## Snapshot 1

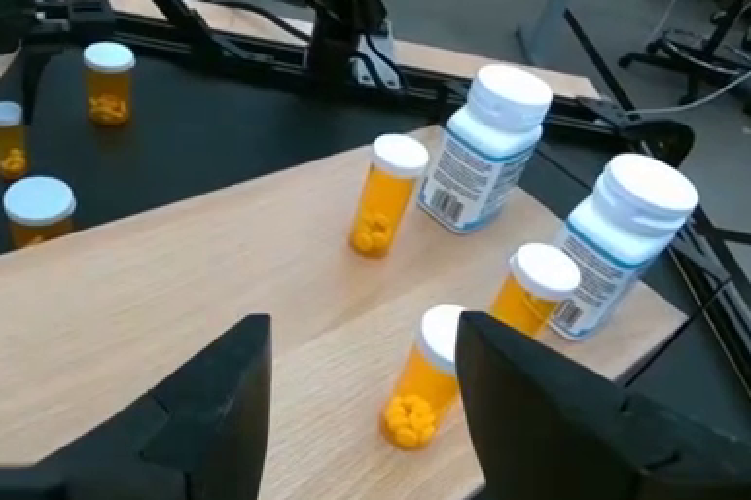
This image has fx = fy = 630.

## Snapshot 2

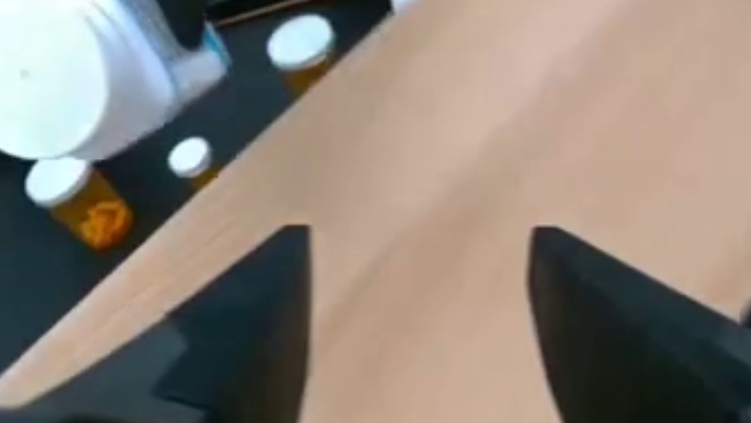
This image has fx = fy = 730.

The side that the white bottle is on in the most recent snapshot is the left.
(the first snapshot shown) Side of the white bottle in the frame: right.
